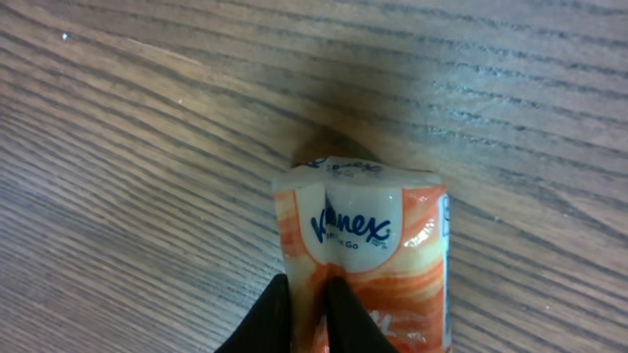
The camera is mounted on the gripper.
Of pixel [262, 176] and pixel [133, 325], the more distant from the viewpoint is pixel [133, 325].
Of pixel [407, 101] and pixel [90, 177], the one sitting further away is pixel [90, 177].
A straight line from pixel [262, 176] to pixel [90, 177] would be 2.8 in long.
